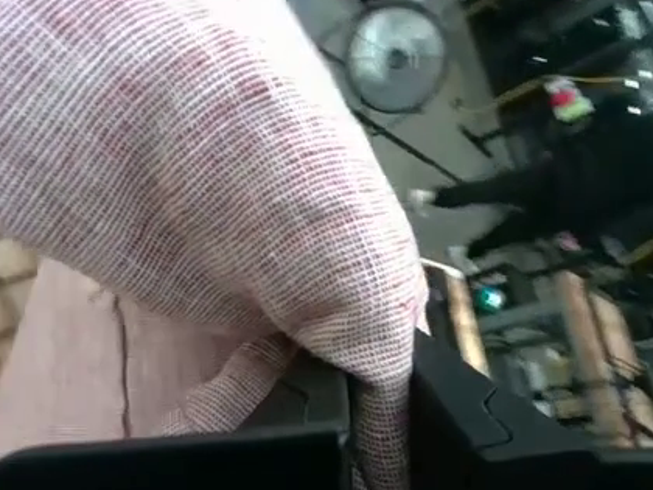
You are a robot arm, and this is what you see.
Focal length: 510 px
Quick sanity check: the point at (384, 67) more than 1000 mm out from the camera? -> Yep
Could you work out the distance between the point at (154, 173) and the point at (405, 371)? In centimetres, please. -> About 5.4 cm
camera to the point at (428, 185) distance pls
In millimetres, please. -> About 3314 mm
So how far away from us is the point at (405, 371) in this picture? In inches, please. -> About 3.2 in
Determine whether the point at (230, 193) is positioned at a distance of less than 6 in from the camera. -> Yep
